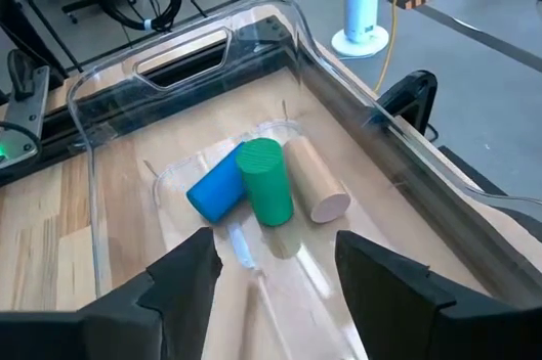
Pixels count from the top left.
In the direction the gripper is pointing, how far off is the blue cylinder near (x=218, y=189)? -> 13.2 centimetres.
Exercise: find the lateral displacement from the fingertips to the tan cylinder near (x=314, y=184). -> 3.3 centimetres to the right.
Would the gripper have to move left or right to meet the blue cylinder near (x=218, y=189)? -> Left.
I want to know how far the green cylinder near (x=267, y=182) is from the camera. -> 20.5 centimetres.
How much approach distance remains between the fingertips and the tan cylinder near (x=314, y=184)? -> 11.4 centimetres.
